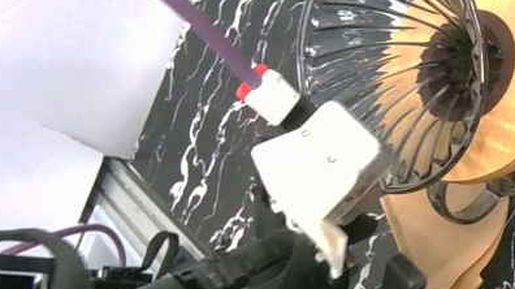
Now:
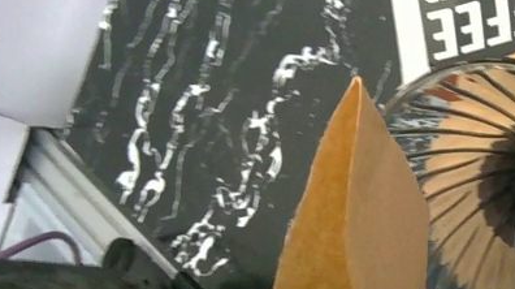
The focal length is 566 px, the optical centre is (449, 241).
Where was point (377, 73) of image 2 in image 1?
hidden
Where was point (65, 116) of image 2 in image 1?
[134, 144]
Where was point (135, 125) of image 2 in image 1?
[188, 142]
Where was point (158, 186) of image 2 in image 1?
[201, 191]
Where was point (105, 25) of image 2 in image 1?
[171, 65]
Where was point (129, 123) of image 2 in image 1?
[183, 141]
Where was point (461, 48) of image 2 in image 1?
hidden
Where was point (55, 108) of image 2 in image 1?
[126, 140]
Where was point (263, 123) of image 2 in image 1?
hidden
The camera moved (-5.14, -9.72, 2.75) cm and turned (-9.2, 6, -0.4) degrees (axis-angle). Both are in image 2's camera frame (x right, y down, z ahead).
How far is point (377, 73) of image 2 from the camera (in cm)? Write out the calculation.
In image 1: hidden, so can't triangulate
Depth by eye ≈ 41.2 cm
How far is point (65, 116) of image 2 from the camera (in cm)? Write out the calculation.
In image 1: (134, 144)
Lens distortion: too large to triangulate
Depth by eye ≈ 59.7 cm
